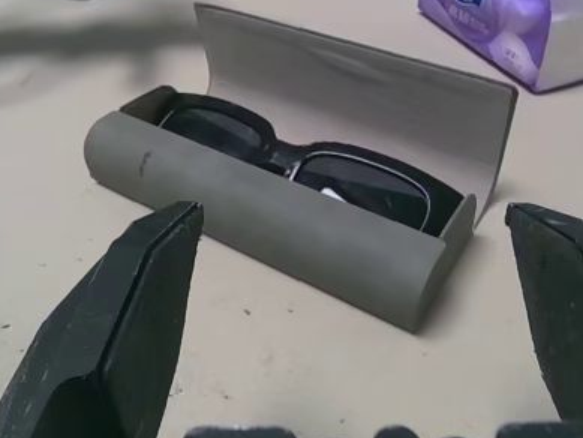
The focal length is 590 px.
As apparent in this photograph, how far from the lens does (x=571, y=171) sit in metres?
0.267

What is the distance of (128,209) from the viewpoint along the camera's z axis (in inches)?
9.58

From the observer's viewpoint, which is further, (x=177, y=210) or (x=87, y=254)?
(x=87, y=254)

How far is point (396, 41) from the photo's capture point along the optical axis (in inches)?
14.28

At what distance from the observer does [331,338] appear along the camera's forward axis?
0.198 metres

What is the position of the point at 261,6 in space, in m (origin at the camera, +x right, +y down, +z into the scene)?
(-0.021, -0.146, 0.400)

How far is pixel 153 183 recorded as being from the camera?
0.233 metres

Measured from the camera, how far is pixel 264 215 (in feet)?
0.698

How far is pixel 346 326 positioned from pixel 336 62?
11.4cm

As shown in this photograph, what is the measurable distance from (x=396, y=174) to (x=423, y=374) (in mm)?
72

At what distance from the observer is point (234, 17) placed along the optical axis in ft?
0.858

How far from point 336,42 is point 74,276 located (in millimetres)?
138

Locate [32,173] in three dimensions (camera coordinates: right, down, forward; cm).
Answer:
(-11.5, -2.0, 26.0)

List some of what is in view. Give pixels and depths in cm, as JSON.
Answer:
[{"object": "case", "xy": [284, 207], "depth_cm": 21.0}]

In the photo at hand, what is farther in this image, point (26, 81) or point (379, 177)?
point (26, 81)

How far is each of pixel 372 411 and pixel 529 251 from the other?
0.086 metres

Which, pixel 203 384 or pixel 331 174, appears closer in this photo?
pixel 203 384

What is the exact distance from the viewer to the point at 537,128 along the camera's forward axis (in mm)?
292
